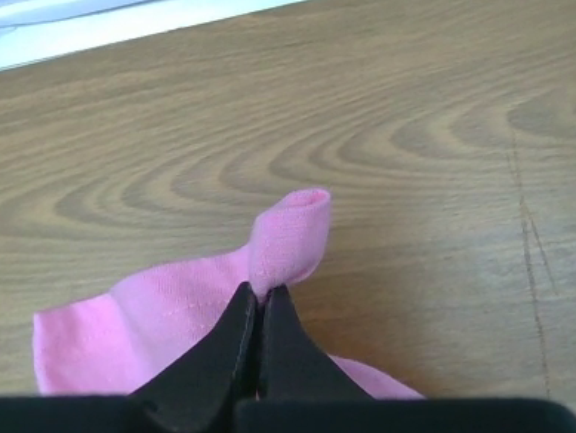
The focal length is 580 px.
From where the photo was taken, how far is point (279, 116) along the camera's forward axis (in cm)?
22.5

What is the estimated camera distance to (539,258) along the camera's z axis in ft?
0.68

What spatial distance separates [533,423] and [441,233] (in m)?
0.18

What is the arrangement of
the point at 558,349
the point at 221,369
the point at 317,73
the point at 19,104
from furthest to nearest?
the point at 19,104 > the point at 317,73 > the point at 558,349 > the point at 221,369

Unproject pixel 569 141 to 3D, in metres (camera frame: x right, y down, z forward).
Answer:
(0.100, -0.027, 0.206)

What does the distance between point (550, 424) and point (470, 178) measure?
0.19 meters

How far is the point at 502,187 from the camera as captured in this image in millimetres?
209

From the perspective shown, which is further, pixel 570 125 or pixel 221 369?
pixel 570 125

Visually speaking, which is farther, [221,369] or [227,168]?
[227,168]

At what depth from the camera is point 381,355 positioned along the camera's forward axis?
8.38 inches

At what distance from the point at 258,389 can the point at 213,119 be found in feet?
0.52

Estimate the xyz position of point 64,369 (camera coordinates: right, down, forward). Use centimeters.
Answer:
(-8.7, 6.0, 22.5)

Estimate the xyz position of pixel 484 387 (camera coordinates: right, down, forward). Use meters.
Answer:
(0.070, 0.061, 0.206)

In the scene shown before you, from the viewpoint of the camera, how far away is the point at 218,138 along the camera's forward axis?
22.8 centimetres

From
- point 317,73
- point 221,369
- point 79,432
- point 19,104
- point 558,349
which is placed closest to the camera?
point 79,432

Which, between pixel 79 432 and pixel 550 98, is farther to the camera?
pixel 550 98

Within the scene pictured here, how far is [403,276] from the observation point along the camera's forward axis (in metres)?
0.21

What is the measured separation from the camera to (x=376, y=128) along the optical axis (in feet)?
0.72

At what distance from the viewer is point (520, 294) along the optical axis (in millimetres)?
206

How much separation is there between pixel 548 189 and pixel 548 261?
0.085ft

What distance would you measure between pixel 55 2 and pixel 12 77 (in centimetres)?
3.7

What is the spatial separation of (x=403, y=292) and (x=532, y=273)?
46 millimetres

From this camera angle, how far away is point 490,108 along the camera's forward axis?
0.21 meters
